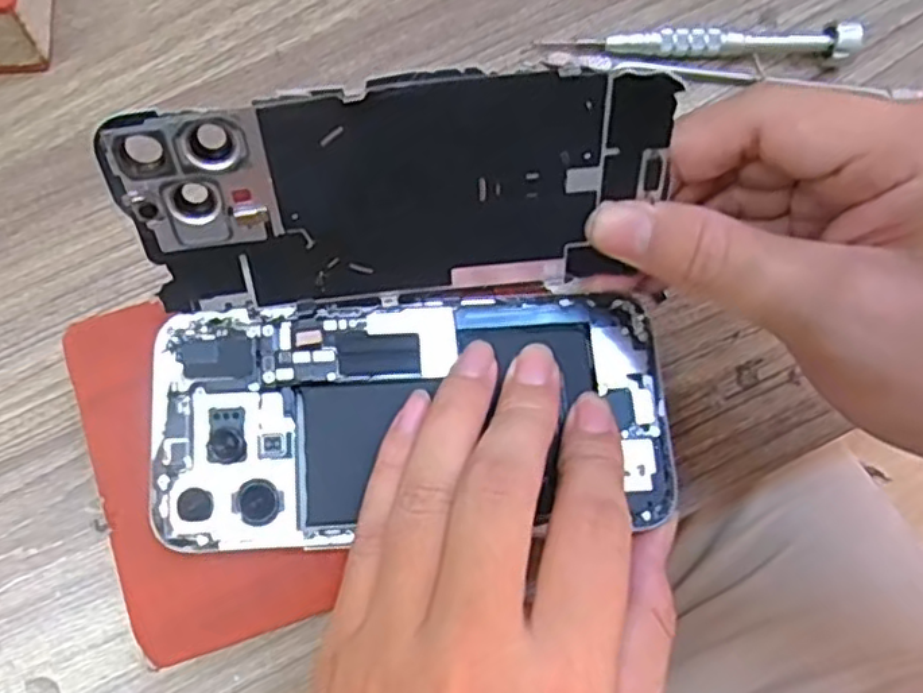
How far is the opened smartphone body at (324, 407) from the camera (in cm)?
25.1
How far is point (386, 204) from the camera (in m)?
0.230
